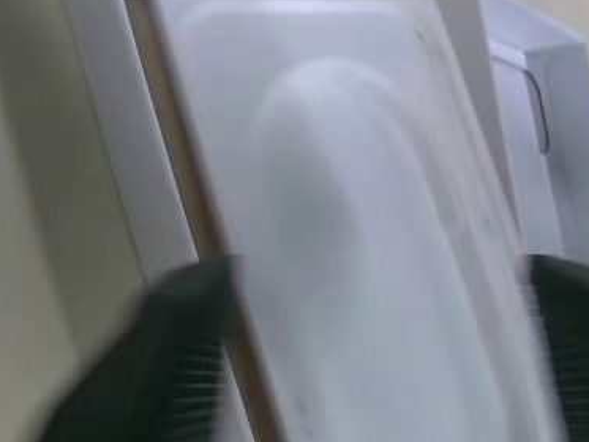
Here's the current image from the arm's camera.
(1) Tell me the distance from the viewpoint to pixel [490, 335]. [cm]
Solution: 17.5
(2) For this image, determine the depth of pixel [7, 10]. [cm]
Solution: 13.0
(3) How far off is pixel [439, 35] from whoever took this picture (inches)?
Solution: 7.8
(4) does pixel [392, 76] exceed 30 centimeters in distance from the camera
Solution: No.
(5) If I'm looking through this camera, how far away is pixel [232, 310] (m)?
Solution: 0.101
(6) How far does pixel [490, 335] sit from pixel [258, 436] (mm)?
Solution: 84
